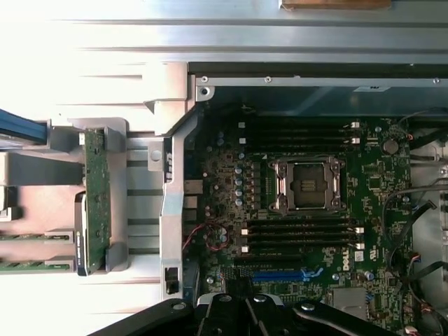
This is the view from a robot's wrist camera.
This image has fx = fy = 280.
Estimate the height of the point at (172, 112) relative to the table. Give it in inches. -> It's 6.5 inches up.
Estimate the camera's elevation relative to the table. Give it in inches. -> The camera is at 14.9 inches.
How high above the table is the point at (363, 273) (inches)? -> It's 0.6 inches up.
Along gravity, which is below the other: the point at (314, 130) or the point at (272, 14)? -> It's the point at (272, 14).
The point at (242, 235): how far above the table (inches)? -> It's 1.0 inches up.
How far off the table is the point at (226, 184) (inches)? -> Its height is 0.7 inches.
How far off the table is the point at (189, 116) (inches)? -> Its height is 6.0 inches.
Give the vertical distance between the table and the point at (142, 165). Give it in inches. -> It's 0.0 inches up.
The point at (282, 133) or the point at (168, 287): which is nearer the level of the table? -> It's the point at (282, 133).
